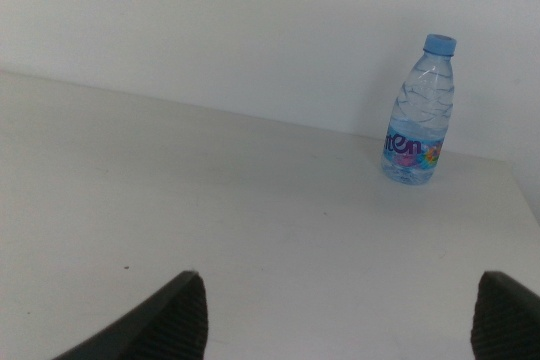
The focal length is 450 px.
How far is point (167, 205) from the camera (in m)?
0.435
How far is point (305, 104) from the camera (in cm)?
64.2
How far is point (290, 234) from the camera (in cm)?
42.3
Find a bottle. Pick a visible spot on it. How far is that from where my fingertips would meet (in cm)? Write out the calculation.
Where the fingertips would meet: pixel (344, 300), depth ≈ 11.9 cm
Bottle: pixel (418, 123), depth ≈ 50.3 cm
Ahead = object depth − fingertip depth = 50.3 − 11.9 = 38.4 cm
Right of the fingertips ≈ 10.3 cm
Down from the fingertips ≈ -9.4 cm
Distance = √(ahead² + right² + down²) = √(38.4² + 10.3² + (-9.4)²) = 40.9 cm
